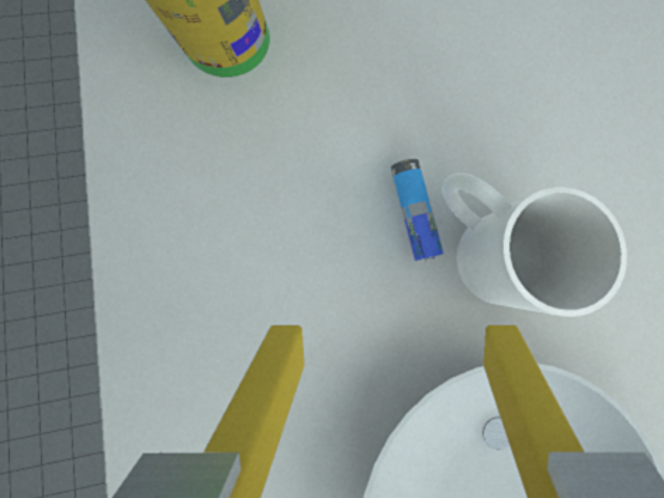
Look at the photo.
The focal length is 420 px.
Tell me whether the jaws would still fall short of the coin once pushed 5 centimeters along their axis. Yes or no?
=> Yes
How much approach distance remains between the fingertips and the battery?
=> 12 centimeters
What three-part shift, in the hand's frame, reaches the bowl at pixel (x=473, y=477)?
=> Right: 5 centimeters; down: 14 centimeters; forward: 7 centimeters
Measure how far the mug is from the gripper's fingertips.
=> 17 centimeters
What is the up/down distance the TCP must travel in the tool frame to align with the coin?
=> Down: 12 centimeters
the spot at pixel (x=308, y=16) relative to the jaws, all three axes please
=> Left: 7 centimeters; up: 16 centimeters; forward: 20 centimeters
